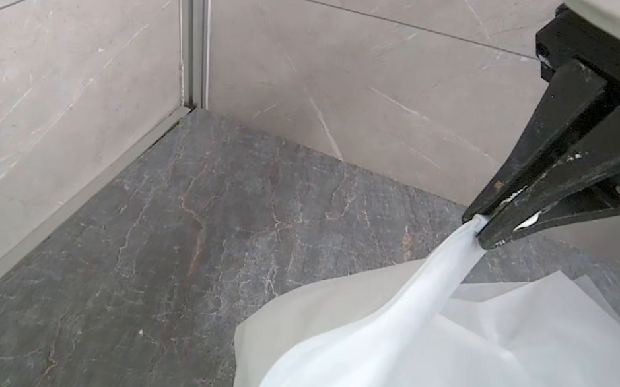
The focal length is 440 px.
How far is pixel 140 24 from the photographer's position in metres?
0.574

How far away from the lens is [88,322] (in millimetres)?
405

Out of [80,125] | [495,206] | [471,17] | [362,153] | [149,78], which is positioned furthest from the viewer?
[362,153]

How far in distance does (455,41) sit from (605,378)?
39.1cm

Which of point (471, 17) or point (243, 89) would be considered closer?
point (471, 17)

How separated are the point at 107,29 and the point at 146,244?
253mm

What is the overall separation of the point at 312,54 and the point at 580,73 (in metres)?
0.507

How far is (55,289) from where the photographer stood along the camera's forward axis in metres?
0.423

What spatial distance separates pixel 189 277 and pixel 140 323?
0.072m

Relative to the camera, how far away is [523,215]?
0.214 m

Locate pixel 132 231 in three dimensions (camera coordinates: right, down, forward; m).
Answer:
(-0.213, 0.042, 0.499)

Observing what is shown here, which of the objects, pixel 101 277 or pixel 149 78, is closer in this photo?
pixel 101 277

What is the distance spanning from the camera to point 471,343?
47.3 centimetres

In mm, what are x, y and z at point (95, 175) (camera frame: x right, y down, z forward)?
(-299, -25, 574)

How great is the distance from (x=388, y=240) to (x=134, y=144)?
1.275ft

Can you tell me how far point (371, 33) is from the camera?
0.638m

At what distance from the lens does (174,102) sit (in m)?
0.723

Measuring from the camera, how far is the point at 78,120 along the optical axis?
0.513 meters

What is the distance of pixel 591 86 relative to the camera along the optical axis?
20.2 cm

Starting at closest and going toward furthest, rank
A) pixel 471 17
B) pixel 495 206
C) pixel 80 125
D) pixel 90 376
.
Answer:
pixel 495 206, pixel 90 376, pixel 80 125, pixel 471 17

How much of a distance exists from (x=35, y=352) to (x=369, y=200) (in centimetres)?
43.5

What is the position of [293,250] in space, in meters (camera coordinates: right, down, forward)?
(-0.024, 0.064, 0.532)

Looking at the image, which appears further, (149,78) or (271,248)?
(149,78)
